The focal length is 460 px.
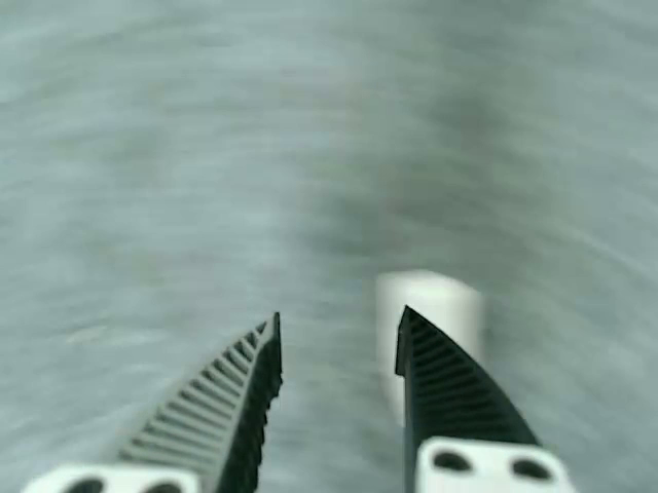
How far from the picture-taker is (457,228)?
0.181 m

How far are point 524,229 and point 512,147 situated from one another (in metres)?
0.032

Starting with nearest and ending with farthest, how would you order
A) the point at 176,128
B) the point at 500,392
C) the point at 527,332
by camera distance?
1. the point at 500,392
2. the point at 176,128
3. the point at 527,332

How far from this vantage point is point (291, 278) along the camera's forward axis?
0.176 meters

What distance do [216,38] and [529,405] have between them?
0.186m

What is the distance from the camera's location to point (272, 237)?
17.4 cm

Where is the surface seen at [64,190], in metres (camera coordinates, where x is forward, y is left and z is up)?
(0.165, 0.093, 0.019)

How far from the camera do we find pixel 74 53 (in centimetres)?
16.1

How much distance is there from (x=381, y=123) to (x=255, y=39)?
0.179ft

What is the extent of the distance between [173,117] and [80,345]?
0.090 meters

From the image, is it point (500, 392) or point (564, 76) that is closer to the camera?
point (500, 392)

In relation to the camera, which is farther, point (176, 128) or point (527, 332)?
point (527, 332)

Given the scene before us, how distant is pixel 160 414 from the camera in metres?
0.087

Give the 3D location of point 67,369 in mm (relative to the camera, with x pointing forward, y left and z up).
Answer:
(171, 95, -45)

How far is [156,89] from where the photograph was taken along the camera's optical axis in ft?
0.542

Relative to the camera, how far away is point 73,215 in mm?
166

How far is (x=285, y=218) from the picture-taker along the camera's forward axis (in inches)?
6.85

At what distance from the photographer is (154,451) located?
7.9 cm

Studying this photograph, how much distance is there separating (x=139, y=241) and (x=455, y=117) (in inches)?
4.99

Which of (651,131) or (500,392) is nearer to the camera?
(500,392)

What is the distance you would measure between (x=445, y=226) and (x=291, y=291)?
65mm

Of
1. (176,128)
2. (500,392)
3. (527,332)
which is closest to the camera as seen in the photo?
(500,392)

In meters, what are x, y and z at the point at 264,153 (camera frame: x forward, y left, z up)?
(0.171, 0.023, 0.034)
